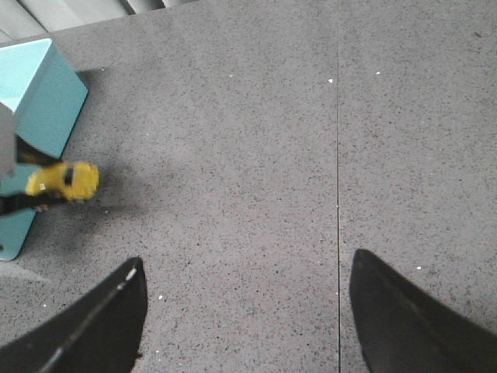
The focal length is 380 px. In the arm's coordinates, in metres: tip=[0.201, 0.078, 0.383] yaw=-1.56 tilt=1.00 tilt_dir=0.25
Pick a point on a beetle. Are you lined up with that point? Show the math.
Beetle: pixel (62, 180)
Going straight down, the gripper lands: below the image
Gap right in the image ≈ -0.294 m
Gap up in the image ≈ 0.211 m
Image right, in the arm's axes = (cos(yaw), sin(yaw)) = (cos(-1.56), sin(-1.56)) = (0.011, -1.000)
Image up, in the arm's axes = (-sin(yaw), cos(yaw)) = (1.000, 0.011)
Move = gap right × image right + gap up × image up = -0.294 × (0.011, -1.000) + 0.211 × (1.000, 0.011) = (0.208, 0.296) m
New position = tip + move = (0.201, 0.078) + (0.208, 0.296) = (0.409, 0.374) m
Length of the move = √(0.208² + 0.296²) = 0.362 m
Lined up (within 0.02 m)? 0.362 ≥ 0.02, so no
